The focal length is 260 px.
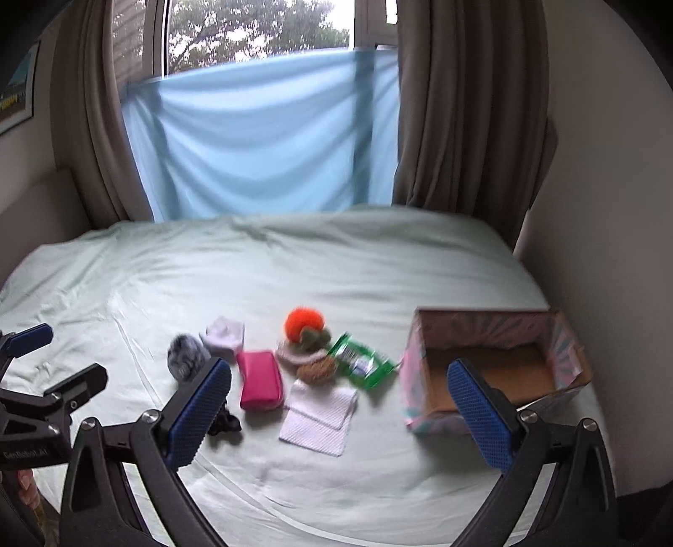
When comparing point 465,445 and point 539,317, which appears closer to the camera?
point 465,445

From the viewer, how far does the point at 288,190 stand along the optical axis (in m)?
1.020

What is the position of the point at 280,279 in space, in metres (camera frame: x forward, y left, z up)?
(0.599, 0.132, 0.021)

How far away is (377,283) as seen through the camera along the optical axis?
1.895ft

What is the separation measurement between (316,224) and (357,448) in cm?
58.3

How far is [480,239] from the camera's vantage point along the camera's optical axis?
27.08 inches

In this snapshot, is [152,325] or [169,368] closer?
[169,368]

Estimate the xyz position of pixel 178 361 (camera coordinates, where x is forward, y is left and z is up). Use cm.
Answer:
(35.1, 25.6, -11.8)

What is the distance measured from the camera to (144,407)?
333 mm

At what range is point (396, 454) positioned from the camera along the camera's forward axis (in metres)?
0.308

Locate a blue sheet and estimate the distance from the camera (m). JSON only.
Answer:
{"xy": [269, 147], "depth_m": 0.898}

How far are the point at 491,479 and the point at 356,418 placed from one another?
0.785 ft

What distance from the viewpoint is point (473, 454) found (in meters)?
0.287

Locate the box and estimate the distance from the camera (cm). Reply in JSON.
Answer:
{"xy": [496, 366], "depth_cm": 39.1}

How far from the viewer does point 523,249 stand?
31.60 inches

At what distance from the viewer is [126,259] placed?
681mm

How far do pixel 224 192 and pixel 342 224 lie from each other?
2.102ft

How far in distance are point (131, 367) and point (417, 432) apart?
549 mm

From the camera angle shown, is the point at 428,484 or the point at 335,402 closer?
the point at 428,484

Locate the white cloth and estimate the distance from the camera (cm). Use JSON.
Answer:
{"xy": [319, 418], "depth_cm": 35.7}

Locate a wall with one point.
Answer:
(609, 252)
